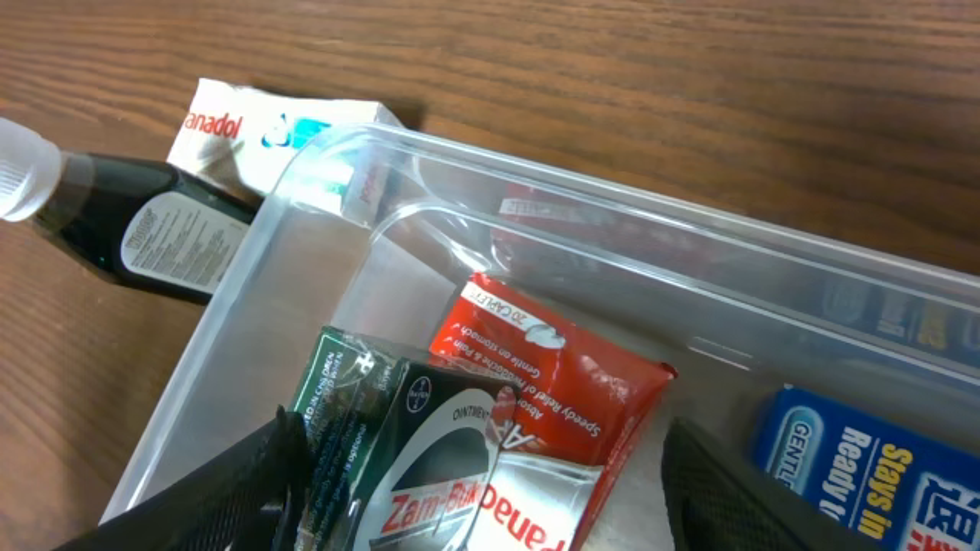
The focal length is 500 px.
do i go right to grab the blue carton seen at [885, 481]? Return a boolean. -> True
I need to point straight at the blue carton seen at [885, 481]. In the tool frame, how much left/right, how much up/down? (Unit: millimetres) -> Right 94 millimetres, down 22 millimetres
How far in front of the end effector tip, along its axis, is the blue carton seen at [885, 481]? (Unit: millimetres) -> Roughly 14 millimetres
